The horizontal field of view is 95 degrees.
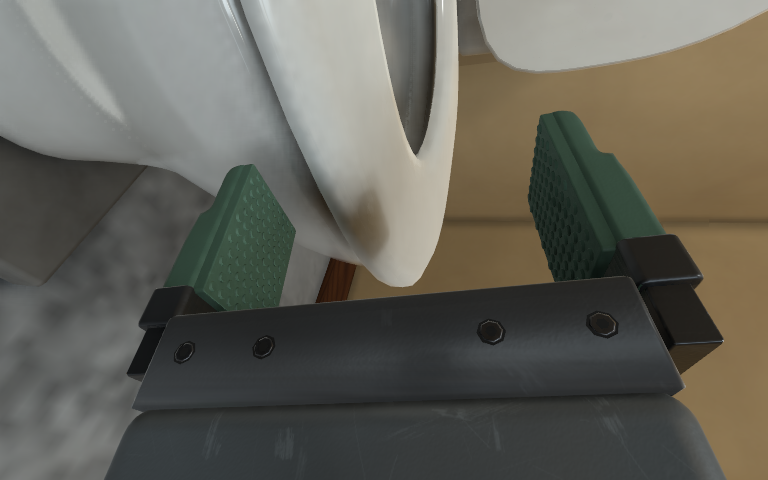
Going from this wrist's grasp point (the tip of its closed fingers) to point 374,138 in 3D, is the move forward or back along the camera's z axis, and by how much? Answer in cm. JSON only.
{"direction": "forward", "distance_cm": 2.0}

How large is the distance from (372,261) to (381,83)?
8.3 centimetres

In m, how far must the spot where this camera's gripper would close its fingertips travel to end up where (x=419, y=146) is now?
0.271

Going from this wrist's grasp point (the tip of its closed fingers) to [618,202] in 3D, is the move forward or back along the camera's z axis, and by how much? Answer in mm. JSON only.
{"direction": "back", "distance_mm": 50}

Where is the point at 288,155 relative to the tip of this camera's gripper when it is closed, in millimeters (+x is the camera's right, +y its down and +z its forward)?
(-43, -13, 11)

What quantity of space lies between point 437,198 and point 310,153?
8.73 inches

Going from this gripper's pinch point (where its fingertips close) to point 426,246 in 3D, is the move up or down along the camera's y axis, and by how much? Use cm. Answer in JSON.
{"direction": "down", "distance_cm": 2.6}

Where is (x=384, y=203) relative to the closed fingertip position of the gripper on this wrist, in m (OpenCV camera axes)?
(-0.004, 0.004, 0.036)

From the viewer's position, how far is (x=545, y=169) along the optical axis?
0.105 m

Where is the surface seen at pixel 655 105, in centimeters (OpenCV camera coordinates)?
(60.7, -30.1, 78.5)

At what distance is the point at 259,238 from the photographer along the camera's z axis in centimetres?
12.0

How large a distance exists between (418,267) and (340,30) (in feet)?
0.542

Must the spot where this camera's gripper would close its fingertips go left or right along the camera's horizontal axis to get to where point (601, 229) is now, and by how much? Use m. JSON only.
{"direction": "right", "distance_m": 0.043}

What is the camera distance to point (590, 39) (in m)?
0.487

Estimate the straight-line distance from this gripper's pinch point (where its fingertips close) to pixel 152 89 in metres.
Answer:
0.113

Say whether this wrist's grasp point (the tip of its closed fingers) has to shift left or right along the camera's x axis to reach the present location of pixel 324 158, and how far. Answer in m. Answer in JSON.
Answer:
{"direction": "left", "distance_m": 0.025}

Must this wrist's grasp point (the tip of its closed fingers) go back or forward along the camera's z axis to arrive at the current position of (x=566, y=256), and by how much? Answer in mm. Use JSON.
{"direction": "back", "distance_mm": 34}

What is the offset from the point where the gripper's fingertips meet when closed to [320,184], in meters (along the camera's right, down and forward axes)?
(-0.028, 0.001, 0.002)

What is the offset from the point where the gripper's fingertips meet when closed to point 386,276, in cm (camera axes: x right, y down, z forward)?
(-0.3, 4.2, 6.7)

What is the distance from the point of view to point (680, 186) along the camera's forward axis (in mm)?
938
